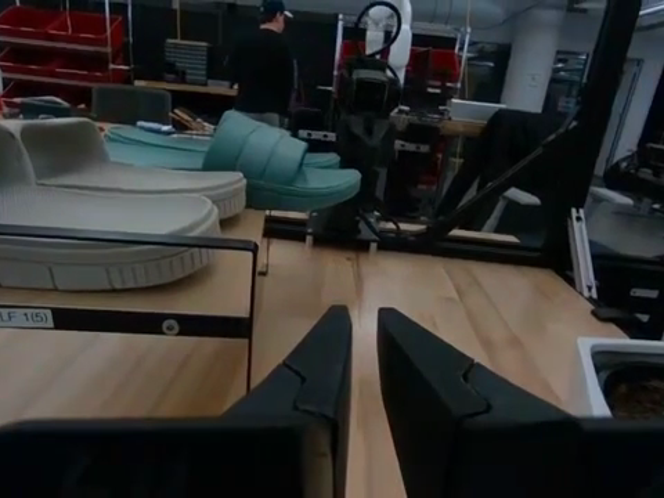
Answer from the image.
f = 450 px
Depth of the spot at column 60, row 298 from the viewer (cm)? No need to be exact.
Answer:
18
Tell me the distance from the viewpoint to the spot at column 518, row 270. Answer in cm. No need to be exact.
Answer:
75
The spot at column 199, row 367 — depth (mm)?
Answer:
400
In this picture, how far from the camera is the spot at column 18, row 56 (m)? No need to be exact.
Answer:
4.22
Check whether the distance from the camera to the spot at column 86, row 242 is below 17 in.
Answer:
yes
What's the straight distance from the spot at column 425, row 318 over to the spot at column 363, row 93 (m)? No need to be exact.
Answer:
0.30
